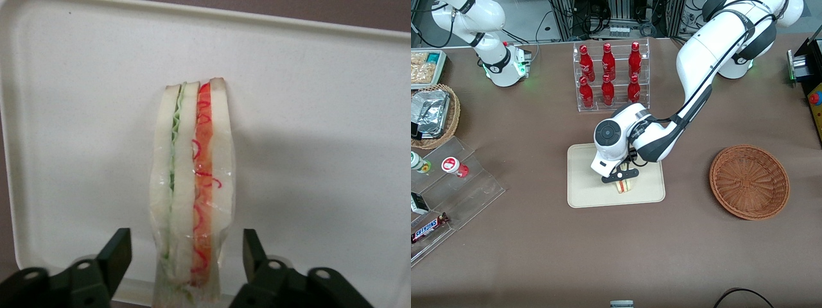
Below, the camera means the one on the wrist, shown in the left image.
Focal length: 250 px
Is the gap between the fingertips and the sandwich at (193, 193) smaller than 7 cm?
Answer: yes
